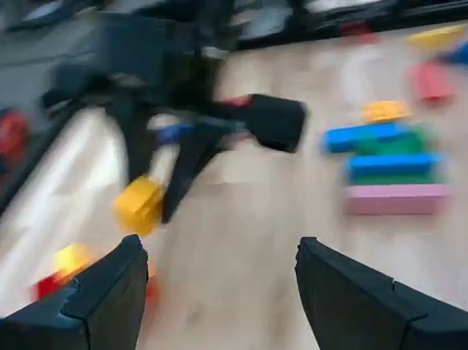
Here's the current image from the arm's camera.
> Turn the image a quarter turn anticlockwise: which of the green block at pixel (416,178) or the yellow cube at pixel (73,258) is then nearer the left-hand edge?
the green block
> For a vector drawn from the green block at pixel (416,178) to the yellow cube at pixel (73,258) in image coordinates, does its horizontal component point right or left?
left
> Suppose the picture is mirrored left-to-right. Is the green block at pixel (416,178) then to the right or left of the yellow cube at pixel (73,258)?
left
